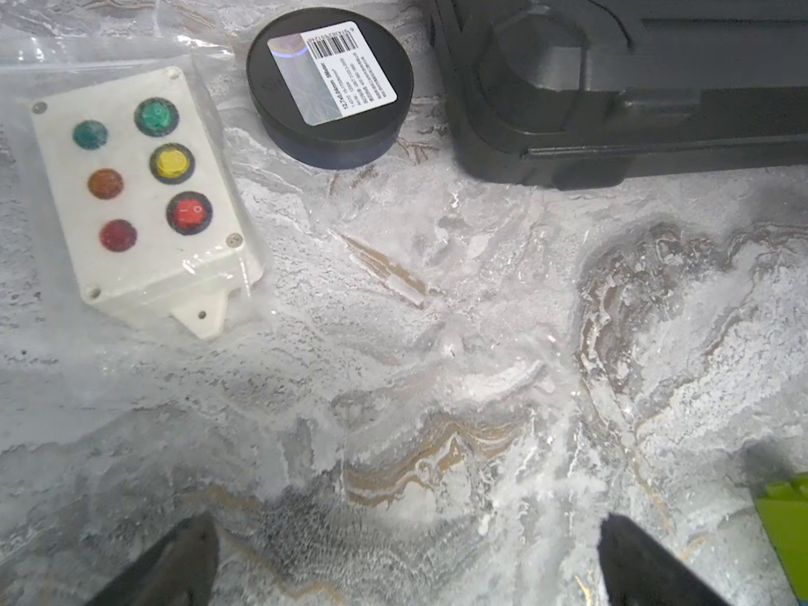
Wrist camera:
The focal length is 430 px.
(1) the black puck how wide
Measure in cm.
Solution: Looks like 7.9 centimeters.
